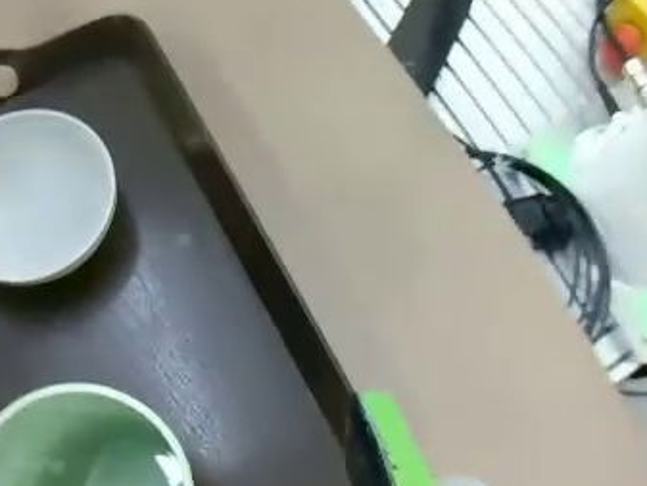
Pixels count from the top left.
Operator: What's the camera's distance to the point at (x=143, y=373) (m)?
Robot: Looks like 0.410 meters.
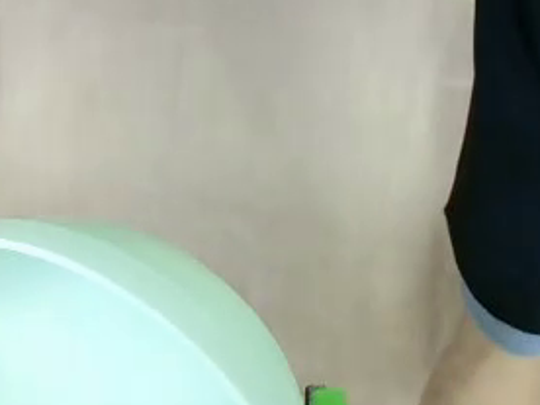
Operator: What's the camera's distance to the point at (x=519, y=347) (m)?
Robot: Looks like 0.274 meters.
